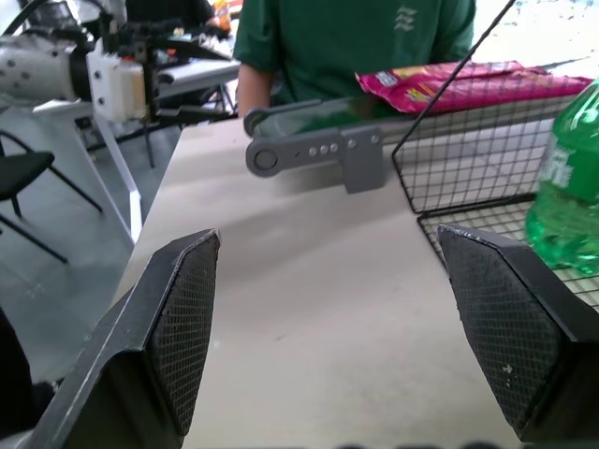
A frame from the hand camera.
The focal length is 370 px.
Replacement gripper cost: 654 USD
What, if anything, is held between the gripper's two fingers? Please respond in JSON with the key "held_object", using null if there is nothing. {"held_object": null}
how far is it the spot at pixel <348, 379> to the green bottle at <565, 186>
In mm, please. Just the number. 184
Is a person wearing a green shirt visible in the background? Yes, one is visible.
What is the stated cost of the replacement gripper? The stated cost of the replacement gripper is 654 USD.
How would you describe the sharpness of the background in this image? The background appears somewhat soft and blurred.
